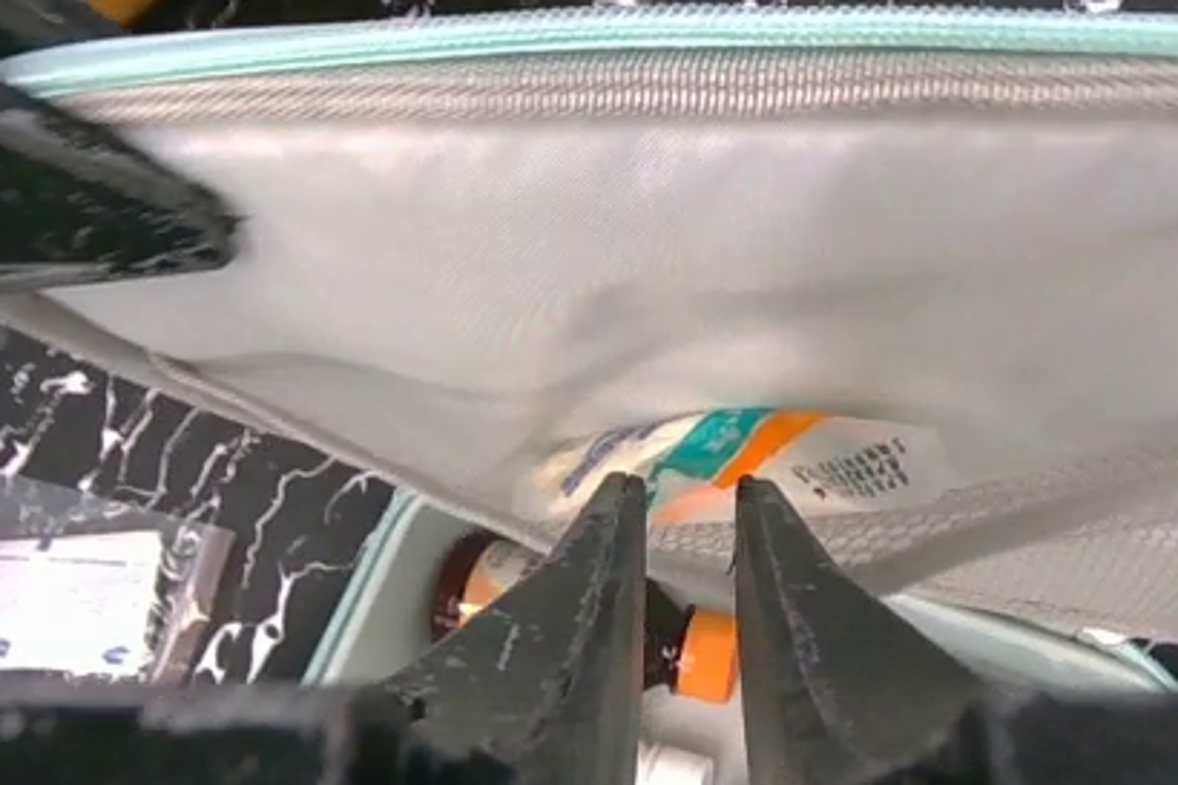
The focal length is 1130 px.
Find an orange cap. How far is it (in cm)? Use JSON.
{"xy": [711, 639], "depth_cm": 36.1}
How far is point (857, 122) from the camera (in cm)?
12.4
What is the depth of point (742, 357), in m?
0.180
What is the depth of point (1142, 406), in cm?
18.0
